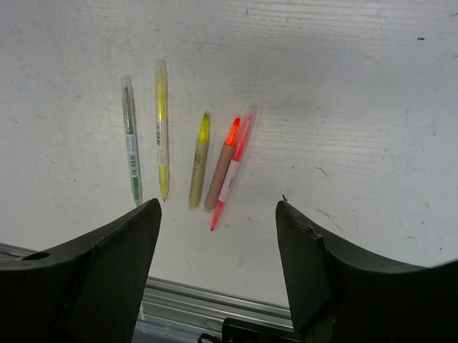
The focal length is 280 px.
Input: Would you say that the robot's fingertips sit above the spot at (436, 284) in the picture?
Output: Yes.
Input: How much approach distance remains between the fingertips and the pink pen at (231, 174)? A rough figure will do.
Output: 9 centimetres in the pointing direction.
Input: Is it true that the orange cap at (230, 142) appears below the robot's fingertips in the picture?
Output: No.
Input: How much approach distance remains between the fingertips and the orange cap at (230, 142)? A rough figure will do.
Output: 10 centimetres in the pointing direction.
